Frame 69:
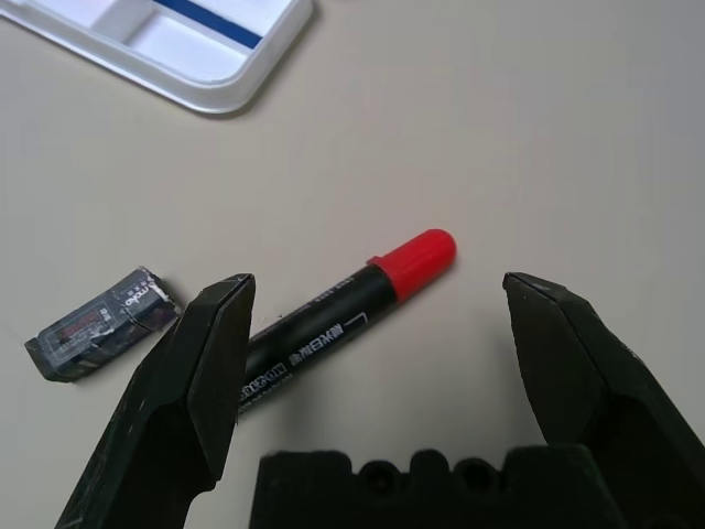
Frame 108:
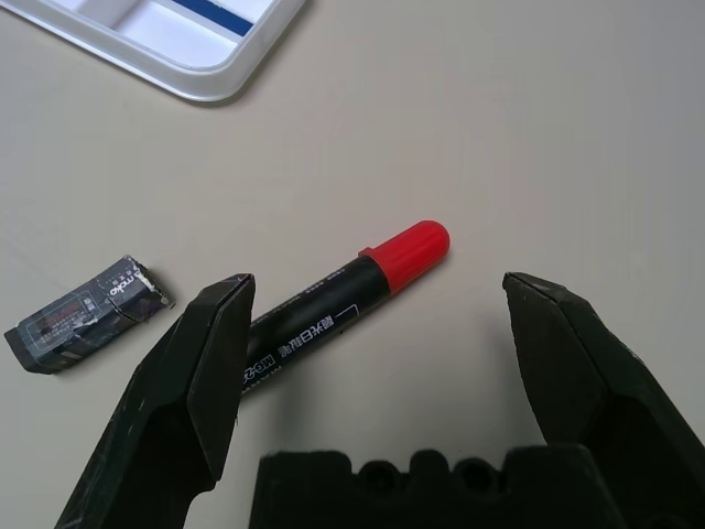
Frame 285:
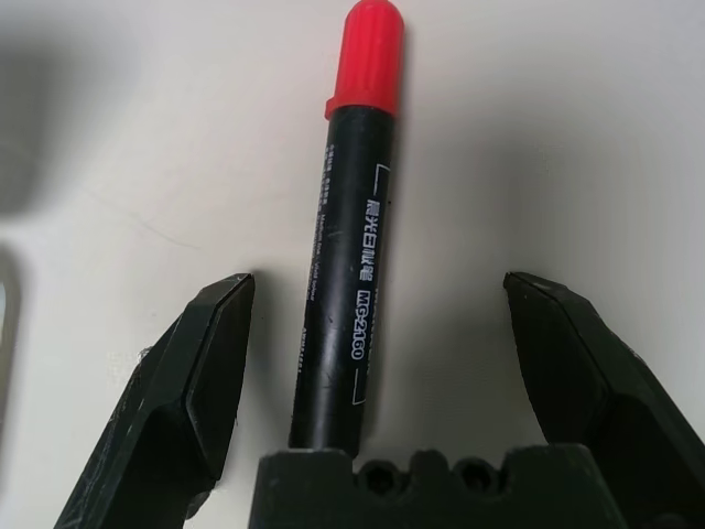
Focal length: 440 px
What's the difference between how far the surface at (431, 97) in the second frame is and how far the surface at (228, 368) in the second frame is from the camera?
~94 mm.
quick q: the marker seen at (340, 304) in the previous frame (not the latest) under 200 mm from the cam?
Yes.
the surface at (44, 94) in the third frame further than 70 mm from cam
Yes.
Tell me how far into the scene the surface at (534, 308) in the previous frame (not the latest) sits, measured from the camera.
~106 mm.
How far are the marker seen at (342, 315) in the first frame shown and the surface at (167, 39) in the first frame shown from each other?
~147 mm.
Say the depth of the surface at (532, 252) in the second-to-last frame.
~178 mm.
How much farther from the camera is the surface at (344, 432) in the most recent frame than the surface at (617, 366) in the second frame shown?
30 mm.
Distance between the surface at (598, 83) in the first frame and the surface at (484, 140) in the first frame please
~73 mm.
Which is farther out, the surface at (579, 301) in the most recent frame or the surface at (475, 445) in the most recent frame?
The surface at (475, 445) in the most recent frame.
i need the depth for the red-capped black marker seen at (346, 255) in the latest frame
~112 mm.
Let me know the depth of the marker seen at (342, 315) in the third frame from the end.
~152 mm.
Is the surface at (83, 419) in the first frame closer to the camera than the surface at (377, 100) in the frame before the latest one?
Yes.
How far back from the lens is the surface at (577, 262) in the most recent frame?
~123 mm.
